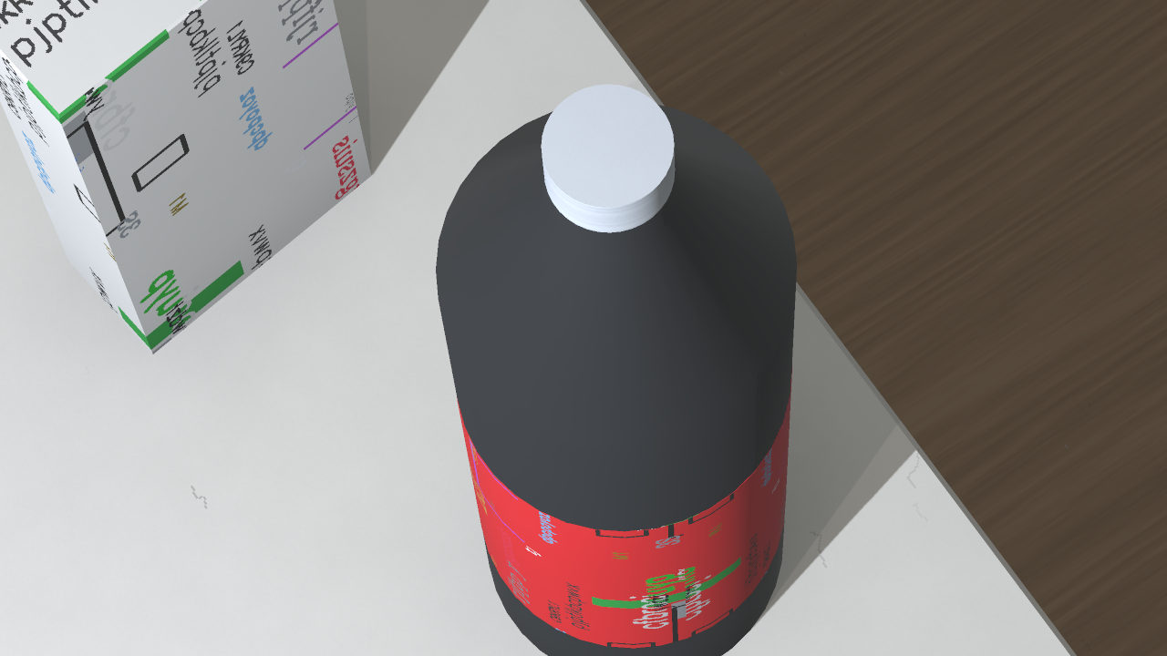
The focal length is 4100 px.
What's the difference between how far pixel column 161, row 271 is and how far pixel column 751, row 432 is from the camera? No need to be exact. roughly 0.17 meters
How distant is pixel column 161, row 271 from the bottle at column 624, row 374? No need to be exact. roughly 0.26 meters
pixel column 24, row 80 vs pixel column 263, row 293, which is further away pixel column 263, row 293
